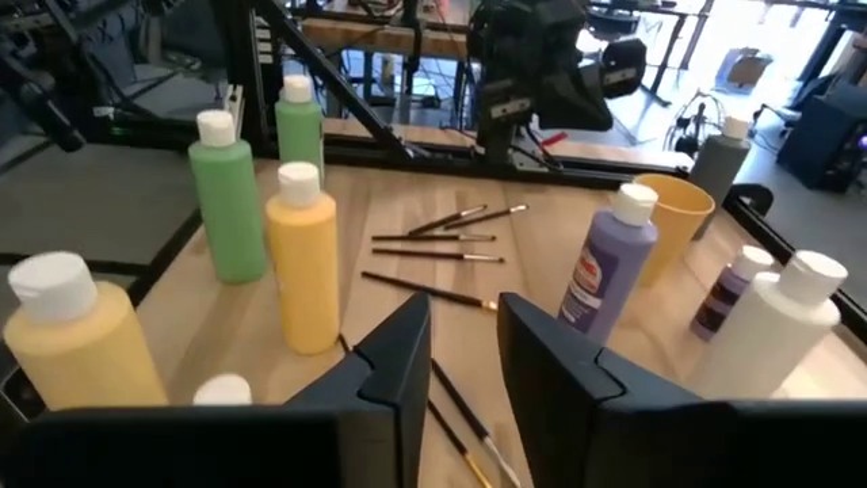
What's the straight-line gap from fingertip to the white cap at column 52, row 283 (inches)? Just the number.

7.8

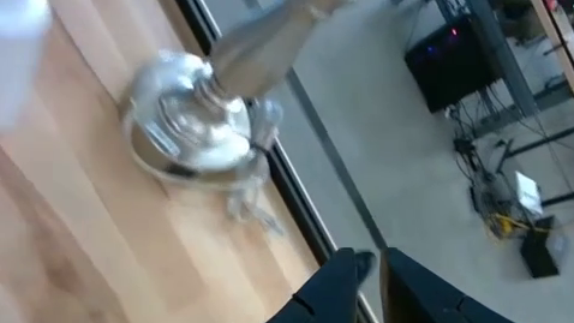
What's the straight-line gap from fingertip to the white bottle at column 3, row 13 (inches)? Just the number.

9.6

